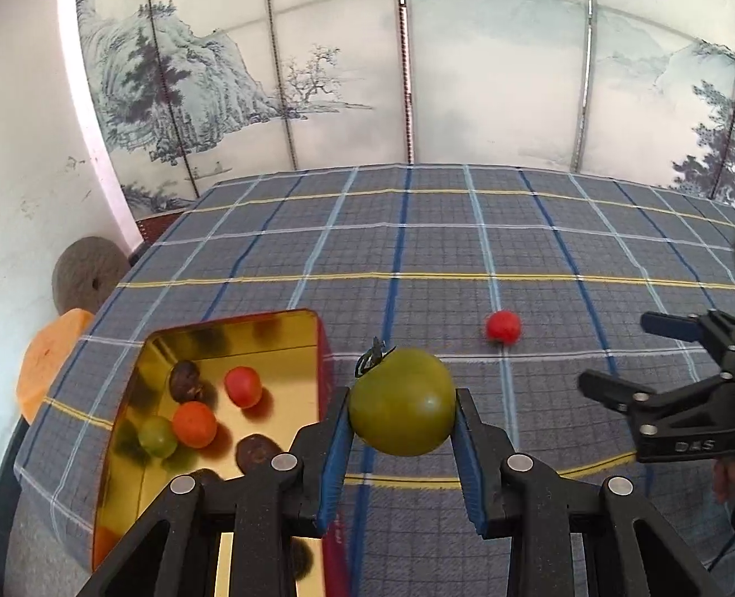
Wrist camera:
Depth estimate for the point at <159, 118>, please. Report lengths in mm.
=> around 1089 millimetres
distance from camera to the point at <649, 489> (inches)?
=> around 6.2 inches
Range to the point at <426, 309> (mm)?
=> around 329 millimetres
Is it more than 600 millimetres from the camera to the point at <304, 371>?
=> no
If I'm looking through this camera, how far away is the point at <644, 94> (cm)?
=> around 57.6 centimetres
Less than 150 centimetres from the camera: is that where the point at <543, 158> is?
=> yes
